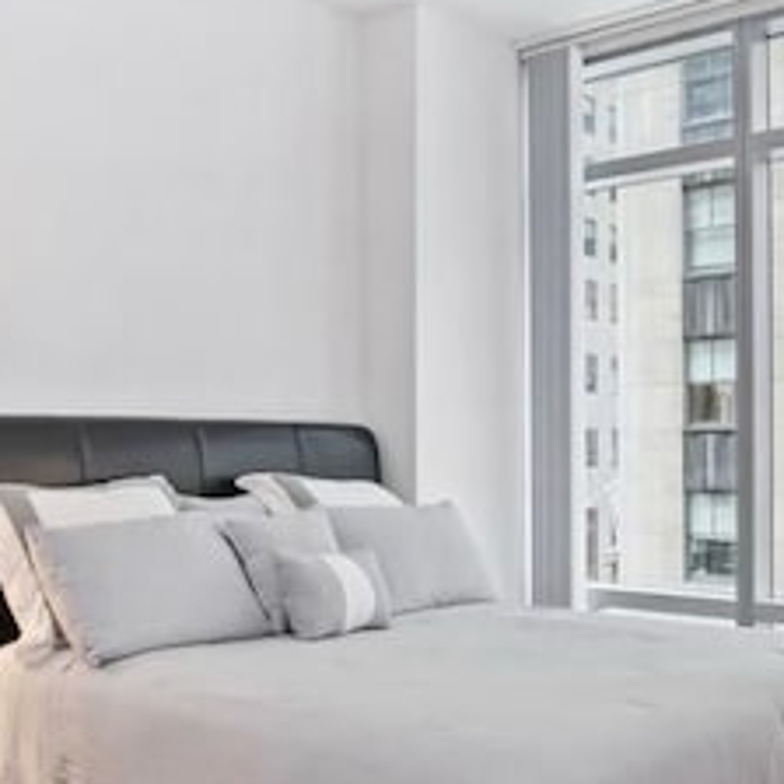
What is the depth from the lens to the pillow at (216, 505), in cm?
346.3
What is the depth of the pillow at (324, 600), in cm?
302.9
